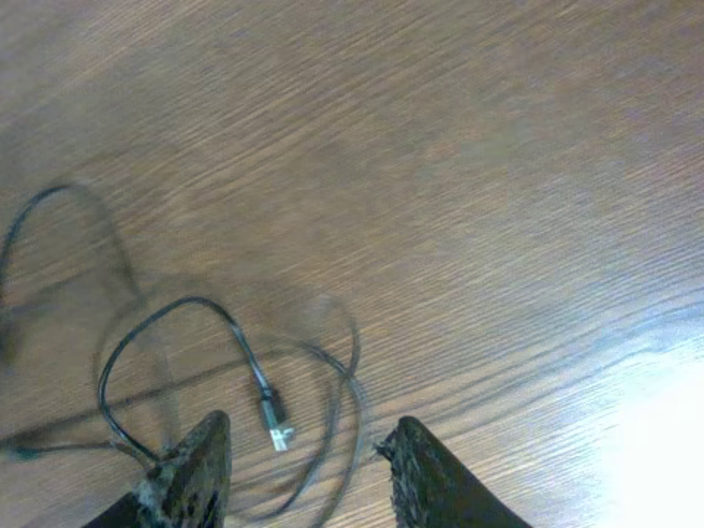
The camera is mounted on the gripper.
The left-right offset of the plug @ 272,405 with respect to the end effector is 25 millimetres left.
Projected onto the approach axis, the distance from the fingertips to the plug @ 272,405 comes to 132 millimetres.
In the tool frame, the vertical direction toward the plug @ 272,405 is down.
